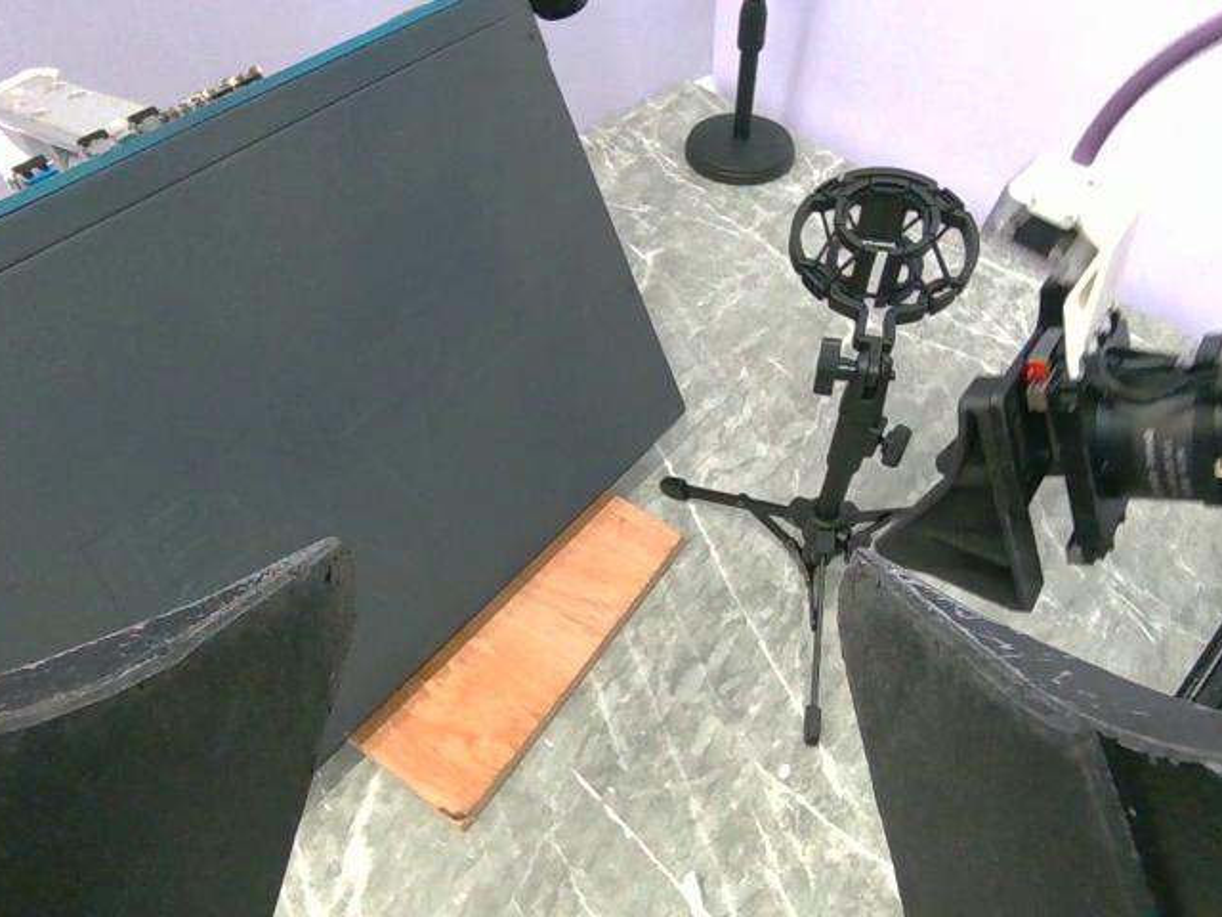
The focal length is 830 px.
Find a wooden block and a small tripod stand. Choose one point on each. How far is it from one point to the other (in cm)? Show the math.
Wooden block: pixel (449, 736), depth ≈ 45.8 cm
Small tripod stand: pixel (886, 214), depth ≈ 41.7 cm
Offset in the image plane ≈ 36.1 cm
Depth offset = 45.8 - 41.7 = 4.1 cm
Distance = √(offset in the image plane² + depth offset²) = √(36.1² + 4.1²) = 36.3 cm
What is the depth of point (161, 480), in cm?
35.5
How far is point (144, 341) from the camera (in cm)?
34.1
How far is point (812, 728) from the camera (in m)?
0.47
